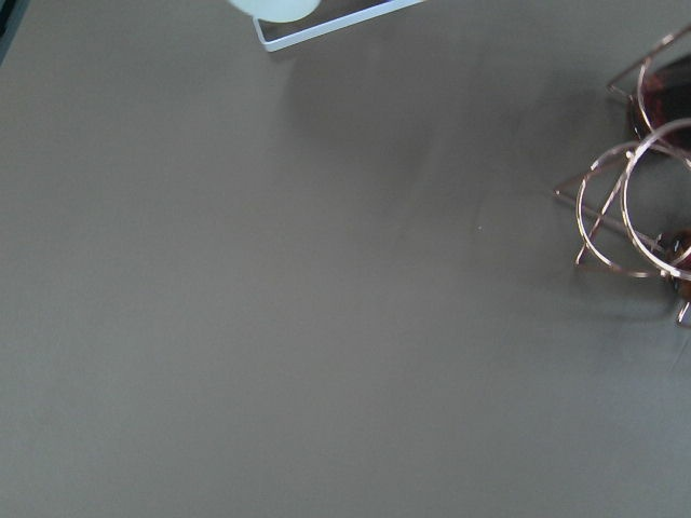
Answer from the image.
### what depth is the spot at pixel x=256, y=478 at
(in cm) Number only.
38.9

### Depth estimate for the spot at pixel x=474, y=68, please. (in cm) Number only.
37.1

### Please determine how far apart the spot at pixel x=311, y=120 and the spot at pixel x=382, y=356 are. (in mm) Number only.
186

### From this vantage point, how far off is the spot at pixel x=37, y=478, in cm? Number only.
39.6

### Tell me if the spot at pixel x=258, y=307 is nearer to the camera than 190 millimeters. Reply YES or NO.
NO.

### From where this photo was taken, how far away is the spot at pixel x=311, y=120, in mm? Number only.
377

